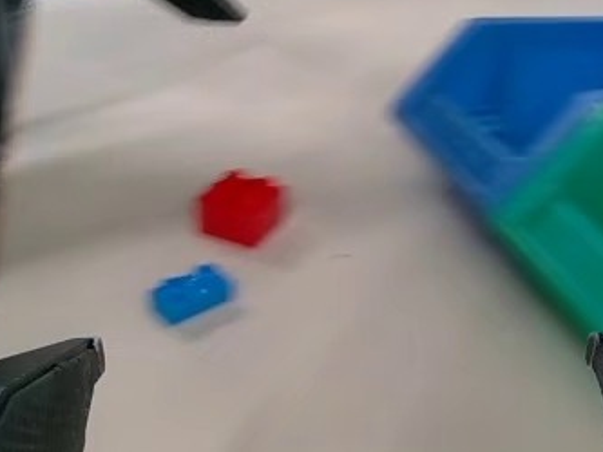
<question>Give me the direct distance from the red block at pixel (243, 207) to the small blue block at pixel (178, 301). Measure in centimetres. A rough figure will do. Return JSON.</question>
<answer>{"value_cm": 6}</answer>
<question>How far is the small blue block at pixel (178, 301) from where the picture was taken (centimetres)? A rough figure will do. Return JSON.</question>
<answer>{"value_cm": 27}</answer>
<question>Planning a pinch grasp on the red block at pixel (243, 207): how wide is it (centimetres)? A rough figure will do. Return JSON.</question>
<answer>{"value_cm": 4}</answer>
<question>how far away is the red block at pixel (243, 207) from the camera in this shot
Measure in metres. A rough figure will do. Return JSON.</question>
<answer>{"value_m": 0.31}</answer>
